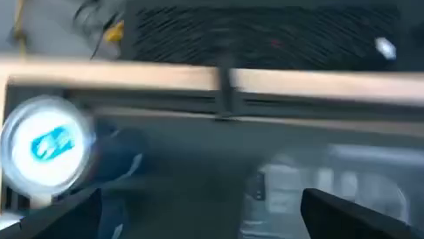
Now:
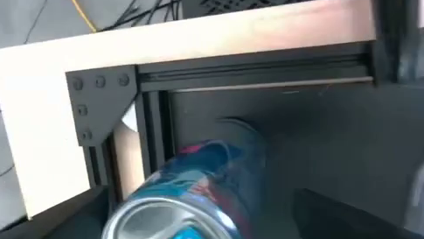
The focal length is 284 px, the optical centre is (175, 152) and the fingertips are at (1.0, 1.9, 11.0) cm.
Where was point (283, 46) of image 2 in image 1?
[166, 88]
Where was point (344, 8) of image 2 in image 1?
[207, 73]
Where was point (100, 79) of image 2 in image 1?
[34, 91]
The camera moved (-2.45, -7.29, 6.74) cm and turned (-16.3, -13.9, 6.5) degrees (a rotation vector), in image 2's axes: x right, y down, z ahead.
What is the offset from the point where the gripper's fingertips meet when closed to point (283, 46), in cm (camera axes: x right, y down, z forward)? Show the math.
Same point in image 1: (166, 88)
Lens distortion: small
With the camera's turn undone = (166, 88) rotated by (16.3, 13.9, -6.5) degrees = (226, -11)
Parallax in x = 226 − 283 = -57 px
Pixels from centre = 226 − 175 = 51 px
Depth = (focal length × move right − pixels from centre × move ahead) ÷ parallax = (284 × (-2.45) − 51 × 6.74) ÷ (-57) = (-695.8 − 343.74) ÷ (-57) = -1039.54 ÷ (-57) = 18.2 cm
Right of the camera = (x − centre x) × depth ÷ focal length = (283 − 175) × 18.2 ÷ 284 = 6.9 cm
Down from the camera = (y − centre y) × depth ÷ focal length = (46 − 152) × 18.2 ÷ 284 = -6.8 cm
Offset = (right, down, depth) − fingertips = (6.9, -6.8, 18.2) − (1.0, 1.9, 11.0) = (5.9, -8.7, 7.2) cm
Between the fingers? no
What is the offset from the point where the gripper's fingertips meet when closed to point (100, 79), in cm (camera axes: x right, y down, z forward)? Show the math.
Same point in image 1: (34, 91)
Lens distortion: small
With the camera's turn undone = (34, 91) rotated by (16.3, 13.9, -6.5) degrees = (93, 22)
Parallax in y = 22 − 79 = -57 px
Pixels from centre = 22 − 152 = -130 px
Depth = (focal length × move down − pixels from centre × move ahead) ÷ parallax = (284 × (-7.29) − (-130) × 6.74) ÷ (-57) = (-2070.36 − (-876.2)) ÷ (-57) = -1194.16 ÷ (-57) = 21.0 cm
Right of the camera = (x − centre x) × depth ÷ focal length = (100 − 175) × 21.0 ÷ 284 = -5.5 cm
Down from the camera = (y − centre y) × depth ÷ focal length = (79 − 152) × 21.0 ÷ 284 = -5.4 cm
Offset = (right, down, depth) − fingertips = (-5.5, -5.4, 21.0) − (1.0, 1.9, 11.0) = (-6.5, -7.3, 10.0) cm
Between the fingers? no
